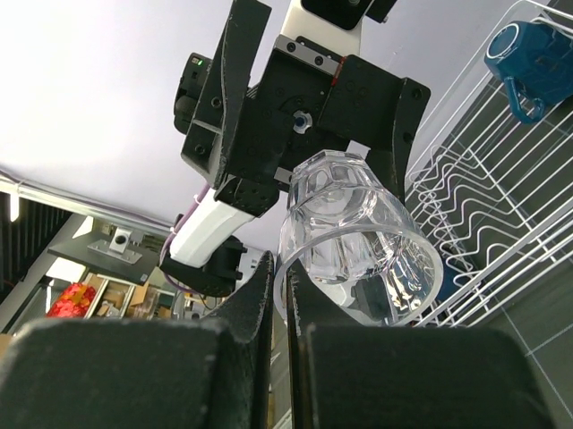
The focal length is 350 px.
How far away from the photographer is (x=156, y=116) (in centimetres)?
73.6

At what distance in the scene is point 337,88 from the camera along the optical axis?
227 mm

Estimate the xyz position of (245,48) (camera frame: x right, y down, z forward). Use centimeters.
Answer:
(-2.3, -9.1, 19.1)

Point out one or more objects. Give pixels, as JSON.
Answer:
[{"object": "clear glass", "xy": [358, 232]}]

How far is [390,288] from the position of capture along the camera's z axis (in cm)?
14.7

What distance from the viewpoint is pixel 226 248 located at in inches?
22.48

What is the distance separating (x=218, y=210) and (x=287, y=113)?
0.21 m

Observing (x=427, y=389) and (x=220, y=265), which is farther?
(x=220, y=265)

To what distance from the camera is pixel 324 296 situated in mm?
94

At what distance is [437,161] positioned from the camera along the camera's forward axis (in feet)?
2.34

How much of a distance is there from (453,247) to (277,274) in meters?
0.55

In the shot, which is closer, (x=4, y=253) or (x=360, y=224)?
(x=360, y=224)

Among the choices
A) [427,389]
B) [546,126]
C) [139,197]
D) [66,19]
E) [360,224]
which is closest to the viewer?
[427,389]

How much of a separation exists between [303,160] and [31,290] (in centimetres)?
477.7

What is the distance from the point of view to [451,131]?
704 millimetres

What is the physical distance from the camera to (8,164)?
2.617ft

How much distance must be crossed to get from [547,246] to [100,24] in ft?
2.62

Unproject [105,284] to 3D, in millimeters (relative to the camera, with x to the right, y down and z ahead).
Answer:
(-1958, 758, 3734)
